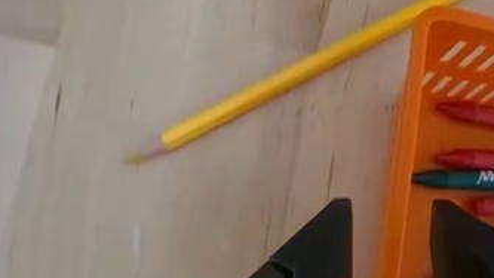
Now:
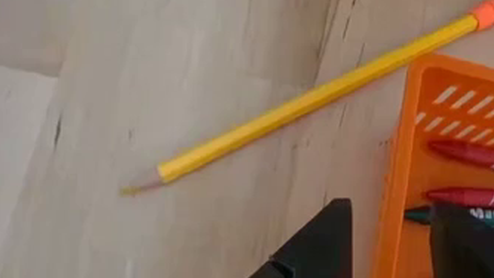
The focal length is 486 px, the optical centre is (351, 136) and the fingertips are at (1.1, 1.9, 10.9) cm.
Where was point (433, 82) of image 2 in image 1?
[441, 38]
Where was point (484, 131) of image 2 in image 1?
out of view
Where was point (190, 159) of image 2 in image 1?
[194, 126]
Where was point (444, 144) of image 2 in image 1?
[452, 106]
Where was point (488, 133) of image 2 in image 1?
out of view
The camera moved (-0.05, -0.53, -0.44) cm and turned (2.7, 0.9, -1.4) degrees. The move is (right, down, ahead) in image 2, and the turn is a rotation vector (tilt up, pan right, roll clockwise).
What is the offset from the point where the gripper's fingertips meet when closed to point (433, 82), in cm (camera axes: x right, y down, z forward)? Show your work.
Same point in image 1: (441, 38)
Lens distortion: small
With the camera's turn undone = (441, 38) rotated by (-2.7, -0.9, 1.4) degrees = (434, 64)
Disparity in y = 64 - 82 = -18 px
Pixels from centre = 64 - 136 = -72 px
Depth = (focal length × move down - pixels from centre × move ahead) / disparity = (486 × (-0.53) - (-72) × (-0.44)) / (-18) = (-257.58 - 31.68) / (-18) = -289.26 / (-18) = 16.1 cm
Right of the camera = (x - centre x) × depth / focal length = (433 - 351) × 16.1 / 486 = 2.7 cm
Down from the camera = (y - centre y) × depth / focal length = (82 - 136) × 16.1 / 486 = -1.8 cm
Offset = (right, down, depth) - fingertips = (2.7, -1.8, 16.1) - (1.1, 1.9, 10.9) = (1.6, -3.7, 5.2) cm
If I closed now, would that point be between the fingertips? no
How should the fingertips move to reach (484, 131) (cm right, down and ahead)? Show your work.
Same point in image 1: out of view, so can't triangulate
Depth ≈ 19.2 cm
Right of the camera = (x - centre x) × depth / focal length = (484 - 351) × 19.2 / 486 = 5.3 cm
Down from the camera = (y - centre y) × depth / focal length = (131 - 136) × 19.2 / 486 = -0.2 cm
Offset = (right, down, depth) - fingertips = (5.3, -0.2, 19.2) - (1.1, 1.9, 10.9) = (4.2, -2.1, 8.3) cm
If I closed now, would that point be between the fingertips? no
